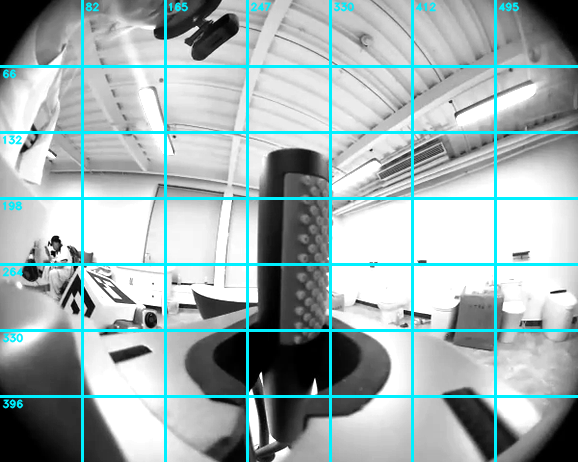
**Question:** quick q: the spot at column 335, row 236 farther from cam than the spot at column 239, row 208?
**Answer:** yep

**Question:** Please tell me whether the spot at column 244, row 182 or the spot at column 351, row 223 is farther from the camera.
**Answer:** the spot at column 351, row 223

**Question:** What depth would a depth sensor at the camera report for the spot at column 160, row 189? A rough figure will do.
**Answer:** 2.6 m

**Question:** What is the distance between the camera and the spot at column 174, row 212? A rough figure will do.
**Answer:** 2.7 m

